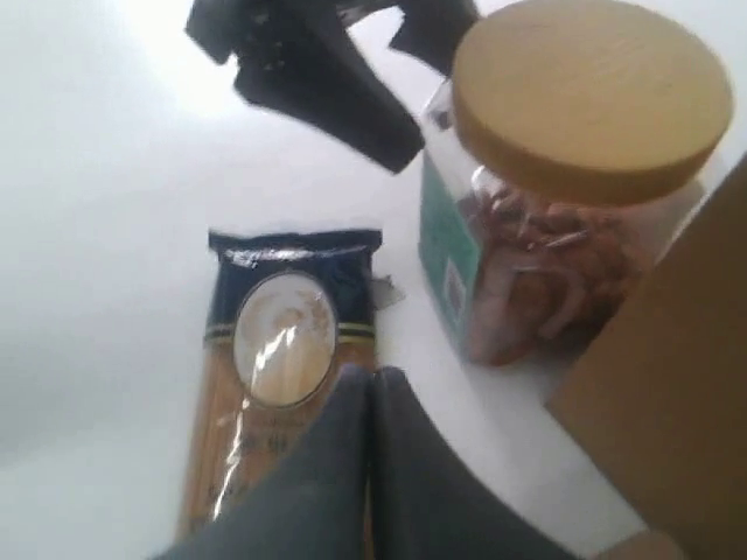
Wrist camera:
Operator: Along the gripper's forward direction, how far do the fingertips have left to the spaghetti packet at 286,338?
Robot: Still 15.2 cm.
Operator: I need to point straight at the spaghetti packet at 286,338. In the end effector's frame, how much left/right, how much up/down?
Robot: Shift 4.0 cm to the left and 6.6 cm down.
